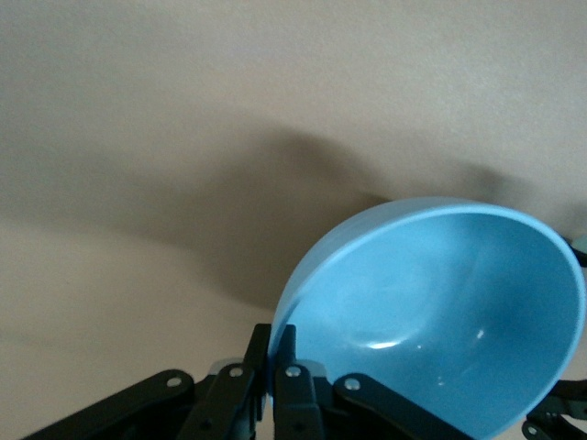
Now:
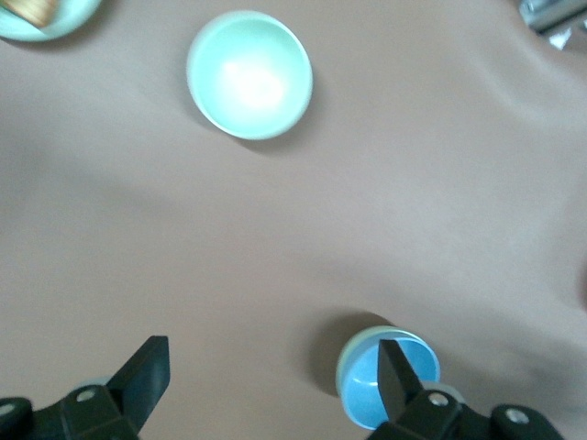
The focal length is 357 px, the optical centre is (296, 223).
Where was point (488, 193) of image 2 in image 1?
out of view
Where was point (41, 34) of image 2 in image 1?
out of view
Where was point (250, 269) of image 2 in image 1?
[95, 126]
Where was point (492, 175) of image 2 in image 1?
out of view
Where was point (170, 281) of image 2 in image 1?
out of view
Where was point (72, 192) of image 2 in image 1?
out of view
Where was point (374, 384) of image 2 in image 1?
[381, 339]
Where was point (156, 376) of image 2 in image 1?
on the gripper
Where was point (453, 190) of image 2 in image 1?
out of view
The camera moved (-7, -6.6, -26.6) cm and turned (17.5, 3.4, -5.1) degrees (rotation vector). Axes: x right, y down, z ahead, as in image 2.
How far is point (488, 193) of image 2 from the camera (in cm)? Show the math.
Same point in image 1: out of view, so can't triangulate
Depth by eye ≈ 49.7 cm
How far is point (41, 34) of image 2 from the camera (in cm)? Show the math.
Same point in image 1: out of view, so can't triangulate
Depth by eye ≈ 40.4 cm
